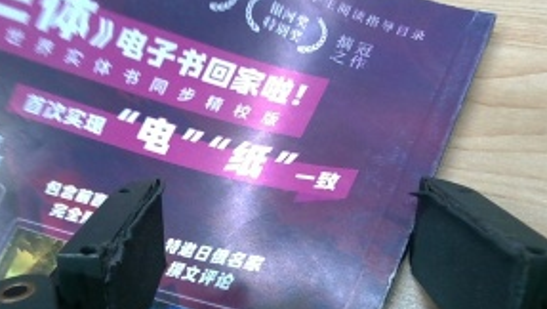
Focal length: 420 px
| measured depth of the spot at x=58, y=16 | 14 centimetres. |
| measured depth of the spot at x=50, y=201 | 12 centimetres. |
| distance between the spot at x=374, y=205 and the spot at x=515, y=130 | 5 centimetres. |
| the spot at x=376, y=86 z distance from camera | 14 centimetres. |
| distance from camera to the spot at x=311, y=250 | 11 centimetres. |
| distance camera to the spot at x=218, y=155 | 12 centimetres. |
